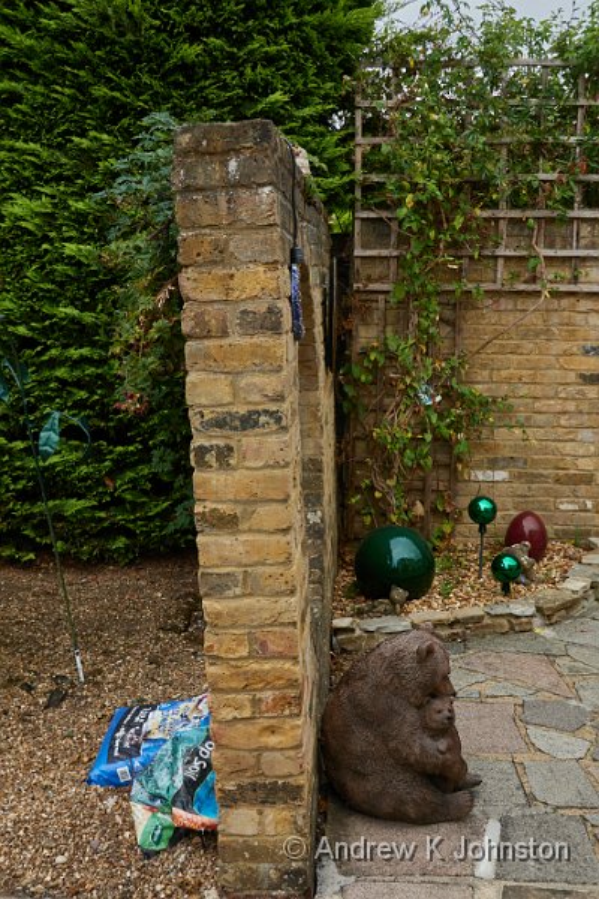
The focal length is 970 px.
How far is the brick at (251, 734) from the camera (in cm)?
234.4
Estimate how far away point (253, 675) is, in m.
2.273
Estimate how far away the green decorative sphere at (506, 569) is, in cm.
439.0
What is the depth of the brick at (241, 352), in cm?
215.8
